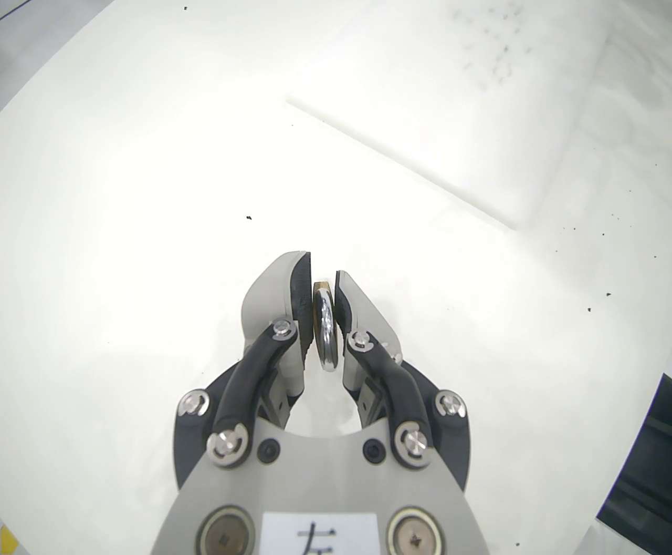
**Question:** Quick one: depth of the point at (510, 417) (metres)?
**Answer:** Roughly 0.151 metres.

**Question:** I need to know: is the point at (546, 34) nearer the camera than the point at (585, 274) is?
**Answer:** Nope.

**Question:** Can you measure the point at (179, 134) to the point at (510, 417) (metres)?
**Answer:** Roughly 0.307 metres.

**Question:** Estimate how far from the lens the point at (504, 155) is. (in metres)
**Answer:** Roughly 0.180 metres.

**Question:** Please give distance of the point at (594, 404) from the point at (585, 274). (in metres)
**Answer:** Roughly 0.088 metres.

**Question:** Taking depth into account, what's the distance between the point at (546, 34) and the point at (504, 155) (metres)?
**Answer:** Roughly 0.149 metres.

